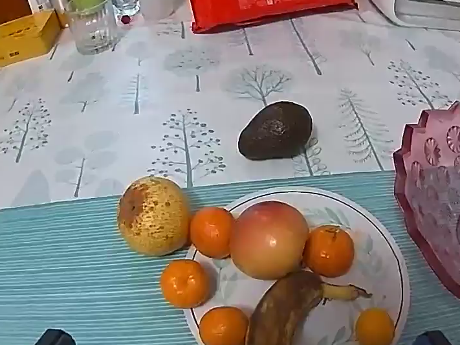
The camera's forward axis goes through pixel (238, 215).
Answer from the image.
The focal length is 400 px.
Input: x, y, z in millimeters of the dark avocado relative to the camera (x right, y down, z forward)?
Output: (36, -93, 396)
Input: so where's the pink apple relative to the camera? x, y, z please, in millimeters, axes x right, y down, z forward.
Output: (24, 14, 308)
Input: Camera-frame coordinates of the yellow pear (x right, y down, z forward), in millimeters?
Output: (-71, -6, 328)
